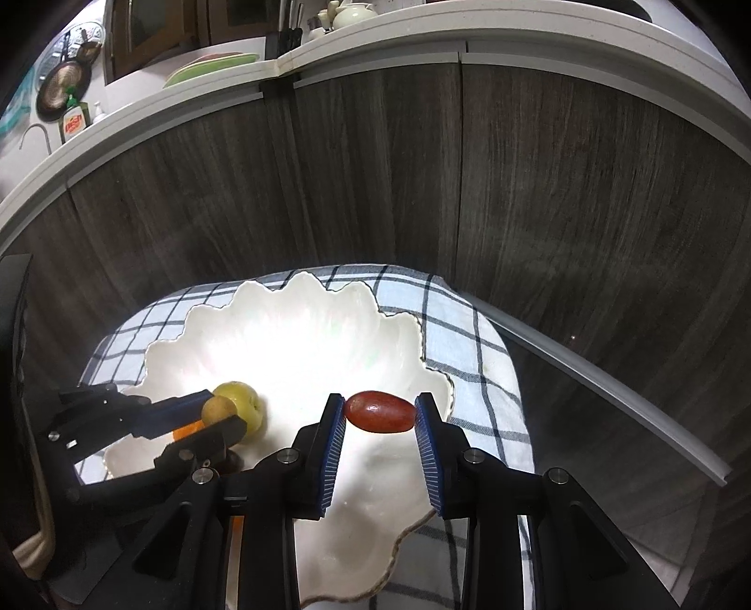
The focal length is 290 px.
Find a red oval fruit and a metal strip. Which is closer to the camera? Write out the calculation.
Red oval fruit: pixel (379, 417), depth ≈ 11.1 cm
Metal strip: pixel (605, 381), depth ≈ 28.4 cm
Comparison: 11.1 < 28.4
Closer to the camera: red oval fruit
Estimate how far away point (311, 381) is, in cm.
25.8
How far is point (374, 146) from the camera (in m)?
0.365
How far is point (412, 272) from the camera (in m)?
0.370
